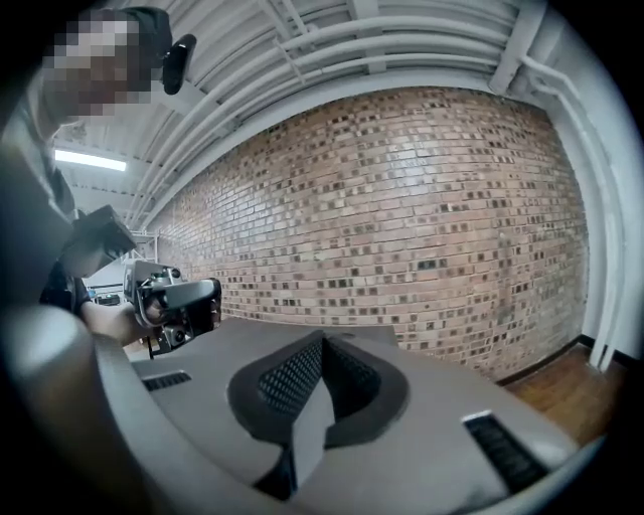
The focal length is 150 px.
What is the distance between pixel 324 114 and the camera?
3.081 feet

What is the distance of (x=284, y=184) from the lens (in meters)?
1.041

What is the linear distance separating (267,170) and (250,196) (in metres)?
0.260

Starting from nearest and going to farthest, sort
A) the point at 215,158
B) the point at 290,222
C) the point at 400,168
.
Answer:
the point at 400,168, the point at 290,222, the point at 215,158

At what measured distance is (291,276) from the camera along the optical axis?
3.338ft

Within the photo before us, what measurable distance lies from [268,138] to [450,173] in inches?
56.20

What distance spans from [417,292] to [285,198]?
3.445 feet

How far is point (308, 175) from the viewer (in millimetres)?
976

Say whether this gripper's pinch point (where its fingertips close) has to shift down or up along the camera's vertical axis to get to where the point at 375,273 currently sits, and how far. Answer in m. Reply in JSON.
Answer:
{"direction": "down", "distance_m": 0.068}

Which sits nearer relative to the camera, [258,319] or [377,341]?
[377,341]

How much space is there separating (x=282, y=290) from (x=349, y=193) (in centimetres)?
79.7

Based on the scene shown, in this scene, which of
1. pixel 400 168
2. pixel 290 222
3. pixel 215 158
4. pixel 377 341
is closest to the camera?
pixel 377 341

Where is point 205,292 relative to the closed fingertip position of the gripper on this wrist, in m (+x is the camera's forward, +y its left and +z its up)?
(0.054, 0.141, 0.002)

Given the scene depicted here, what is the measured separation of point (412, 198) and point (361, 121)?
2.193 feet

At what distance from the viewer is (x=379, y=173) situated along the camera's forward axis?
2.701ft

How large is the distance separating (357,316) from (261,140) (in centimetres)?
164.1

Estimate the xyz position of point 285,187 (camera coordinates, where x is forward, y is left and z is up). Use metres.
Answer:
(1.038, 0.270, 0.474)

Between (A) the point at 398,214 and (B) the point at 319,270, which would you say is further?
(B) the point at 319,270

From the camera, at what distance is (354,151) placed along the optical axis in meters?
0.871

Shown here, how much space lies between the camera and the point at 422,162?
736mm

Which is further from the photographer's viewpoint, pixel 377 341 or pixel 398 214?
pixel 398 214

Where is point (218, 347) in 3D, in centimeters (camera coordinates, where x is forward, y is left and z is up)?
(61.4, 53.6, -49.6)

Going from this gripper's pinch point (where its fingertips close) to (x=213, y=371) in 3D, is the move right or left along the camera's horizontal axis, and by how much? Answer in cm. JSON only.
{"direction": "left", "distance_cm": 42.5}

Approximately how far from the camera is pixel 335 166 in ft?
3.000

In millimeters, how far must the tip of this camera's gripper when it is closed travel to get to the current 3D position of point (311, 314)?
938

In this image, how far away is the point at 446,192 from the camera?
69.6cm

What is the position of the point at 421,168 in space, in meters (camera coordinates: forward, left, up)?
(0.740, -0.594, 0.503)
